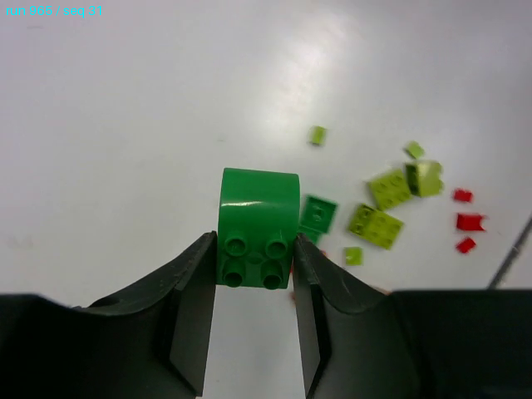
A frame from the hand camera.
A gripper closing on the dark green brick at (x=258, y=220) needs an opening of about 3 centimeters.
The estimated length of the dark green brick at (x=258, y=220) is 5 centimeters.
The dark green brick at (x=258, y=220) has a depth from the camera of 13 centimeters.
